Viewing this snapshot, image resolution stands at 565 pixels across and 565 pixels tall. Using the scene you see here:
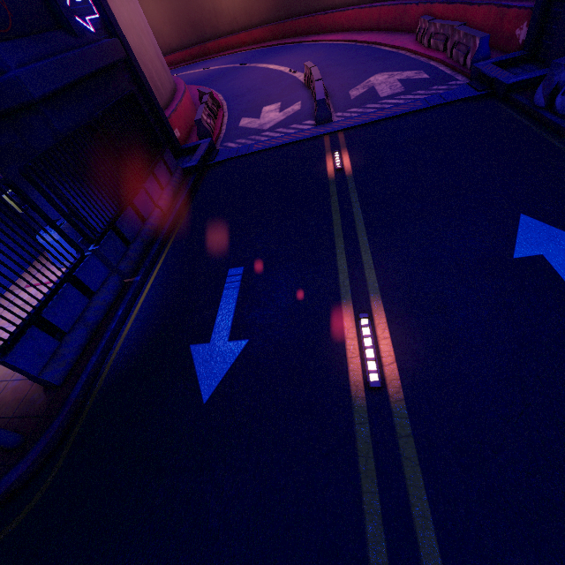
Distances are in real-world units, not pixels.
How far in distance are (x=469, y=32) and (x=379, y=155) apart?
7.00 m

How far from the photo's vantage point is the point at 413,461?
3182 millimetres

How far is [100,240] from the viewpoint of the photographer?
6.30 m

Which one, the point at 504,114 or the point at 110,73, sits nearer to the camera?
the point at 504,114

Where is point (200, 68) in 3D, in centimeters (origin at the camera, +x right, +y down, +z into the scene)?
(-892, -2337, 3084)

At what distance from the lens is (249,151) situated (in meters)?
10.6

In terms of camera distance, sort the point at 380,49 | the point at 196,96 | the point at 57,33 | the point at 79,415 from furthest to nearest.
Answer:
1. the point at 196,96
2. the point at 380,49
3. the point at 57,33
4. the point at 79,415

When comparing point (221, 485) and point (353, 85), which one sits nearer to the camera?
point (221, 485)

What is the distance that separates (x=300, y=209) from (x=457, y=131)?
194 inches

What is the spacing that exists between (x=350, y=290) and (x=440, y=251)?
179 centimetres

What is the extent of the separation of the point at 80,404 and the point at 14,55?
735 centimetres

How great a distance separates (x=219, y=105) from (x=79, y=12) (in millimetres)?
8510

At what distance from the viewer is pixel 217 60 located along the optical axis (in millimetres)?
31609

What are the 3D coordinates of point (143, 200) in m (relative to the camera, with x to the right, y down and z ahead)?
(-3.80, -2.23, 7.72)

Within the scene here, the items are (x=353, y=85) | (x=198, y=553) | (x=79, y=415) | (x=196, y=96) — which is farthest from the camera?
(x=196, y=96)

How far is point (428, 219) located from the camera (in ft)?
18.8

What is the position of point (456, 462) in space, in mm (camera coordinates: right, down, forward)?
(1900, 1957, 3078)

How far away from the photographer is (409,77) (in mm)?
11609

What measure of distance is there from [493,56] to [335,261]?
447 inches

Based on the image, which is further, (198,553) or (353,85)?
(353,85)

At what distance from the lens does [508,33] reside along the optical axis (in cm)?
998

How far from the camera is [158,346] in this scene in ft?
17.5

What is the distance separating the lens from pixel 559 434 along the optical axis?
3.01m
